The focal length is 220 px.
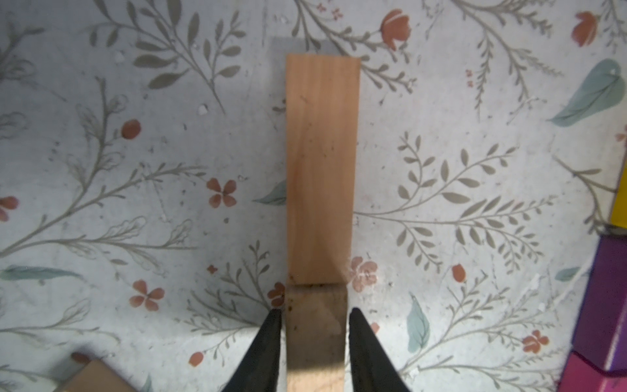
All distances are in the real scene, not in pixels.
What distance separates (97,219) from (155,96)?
5.0cm

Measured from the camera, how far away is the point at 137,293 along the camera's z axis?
9.2cm

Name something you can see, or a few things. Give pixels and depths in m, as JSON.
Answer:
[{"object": "plain tan wooden bar", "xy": [315, 342], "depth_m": 0.085}]

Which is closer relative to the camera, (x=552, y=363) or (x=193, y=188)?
(x=193, y=188)

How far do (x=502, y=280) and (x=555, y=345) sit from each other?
53 millimetres

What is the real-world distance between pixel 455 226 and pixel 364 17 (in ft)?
0.287

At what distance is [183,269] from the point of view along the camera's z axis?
91 millimetres

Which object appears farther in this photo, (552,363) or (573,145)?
(552,363)

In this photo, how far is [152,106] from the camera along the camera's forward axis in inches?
3.12

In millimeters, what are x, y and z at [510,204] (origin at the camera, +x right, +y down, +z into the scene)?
(88, 4, 98)

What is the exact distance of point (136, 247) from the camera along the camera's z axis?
88 mm

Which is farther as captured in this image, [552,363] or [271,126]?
[552,363]

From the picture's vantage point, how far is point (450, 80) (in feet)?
0.280

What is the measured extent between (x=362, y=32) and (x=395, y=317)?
115 millimetres

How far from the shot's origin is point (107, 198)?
0.276ft

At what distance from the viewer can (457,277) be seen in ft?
0.337

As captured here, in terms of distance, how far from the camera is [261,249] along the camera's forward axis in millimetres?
92

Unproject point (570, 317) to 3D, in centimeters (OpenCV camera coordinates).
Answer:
(13.2, 5.9, 11.3)
